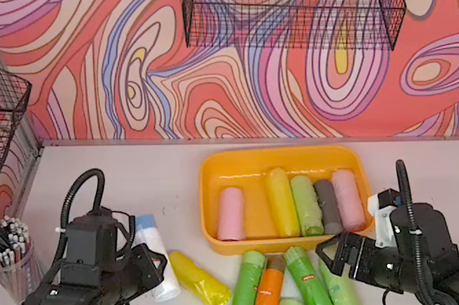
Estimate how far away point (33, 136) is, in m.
1.22
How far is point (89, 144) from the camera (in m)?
1.25
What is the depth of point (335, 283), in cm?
93.4
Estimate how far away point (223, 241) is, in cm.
97.9
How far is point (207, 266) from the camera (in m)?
1.01
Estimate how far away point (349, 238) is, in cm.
74.0
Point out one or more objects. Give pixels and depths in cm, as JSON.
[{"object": "green roll beside orange", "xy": [248, 282], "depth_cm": 94.8}]
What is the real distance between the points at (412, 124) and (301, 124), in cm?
27.4
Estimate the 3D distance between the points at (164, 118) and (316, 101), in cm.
36.5
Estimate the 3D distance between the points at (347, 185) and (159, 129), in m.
0.47
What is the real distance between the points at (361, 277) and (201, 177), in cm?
45.5
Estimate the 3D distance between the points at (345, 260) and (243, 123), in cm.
57.9
